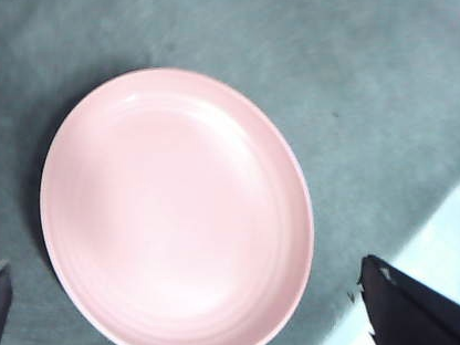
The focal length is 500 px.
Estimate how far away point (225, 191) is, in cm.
38.2
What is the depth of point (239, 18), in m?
0.456
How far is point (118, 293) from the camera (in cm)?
32.5
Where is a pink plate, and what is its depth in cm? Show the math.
Pixel: (175, 207)
Edge pixels: (71, 112), (283, 324)
Size in pixels = √((283 − 71)² + (324 − 112)²) = 300 px
True size ≈ 20.0 cm
Distance = focal length × true size ÷ size in pixels = 500 × 20.0 ÷ 300 = 33.3 cm
